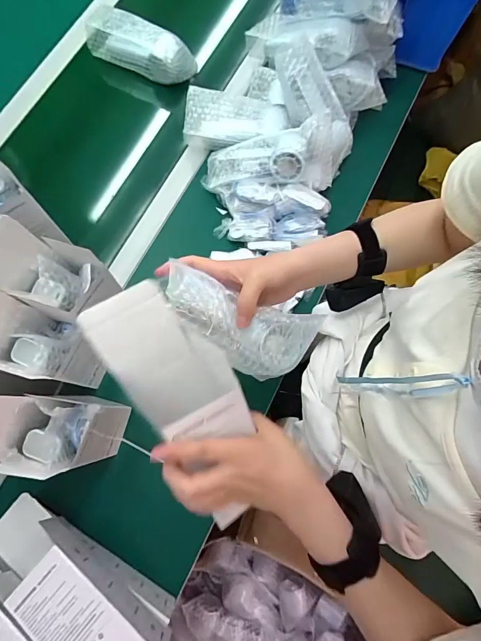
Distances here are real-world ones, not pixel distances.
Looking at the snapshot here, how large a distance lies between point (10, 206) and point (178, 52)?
16.63 inches

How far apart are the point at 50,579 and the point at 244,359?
0.306 meters

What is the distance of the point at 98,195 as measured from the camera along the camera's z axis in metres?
1.065

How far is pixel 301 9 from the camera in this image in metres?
0.644

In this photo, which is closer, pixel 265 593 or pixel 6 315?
pixel 6 315

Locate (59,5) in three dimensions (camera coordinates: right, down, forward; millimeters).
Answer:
(-520, -907, 1047)

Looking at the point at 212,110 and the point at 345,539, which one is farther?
the point at 212,110

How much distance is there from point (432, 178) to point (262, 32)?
3.316ft

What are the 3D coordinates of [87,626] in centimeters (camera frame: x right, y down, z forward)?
(-15.4, 30.8, 36.6)

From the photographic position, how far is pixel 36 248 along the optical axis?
0.414 metres

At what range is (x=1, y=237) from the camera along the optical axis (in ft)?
1.251

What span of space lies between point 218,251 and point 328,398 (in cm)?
29.9

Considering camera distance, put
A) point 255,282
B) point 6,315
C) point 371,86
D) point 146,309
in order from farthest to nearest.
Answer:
point 371,86 → point 6,315 → point 255,282 → point 146,309

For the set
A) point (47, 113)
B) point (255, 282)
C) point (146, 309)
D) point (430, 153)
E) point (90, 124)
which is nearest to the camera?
point (146, 309)

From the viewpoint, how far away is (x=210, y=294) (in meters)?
0.325

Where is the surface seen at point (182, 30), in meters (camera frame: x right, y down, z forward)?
(-0.234, -1.166, 1.459)

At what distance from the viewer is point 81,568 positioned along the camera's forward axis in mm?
388

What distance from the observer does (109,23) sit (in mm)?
665

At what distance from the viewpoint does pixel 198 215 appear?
2.069 ft

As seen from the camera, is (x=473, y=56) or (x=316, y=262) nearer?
(x=316, y=262)

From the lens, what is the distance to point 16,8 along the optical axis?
1.014 m

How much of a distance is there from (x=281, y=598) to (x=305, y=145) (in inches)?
37.29

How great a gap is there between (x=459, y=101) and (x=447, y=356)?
154.0cm
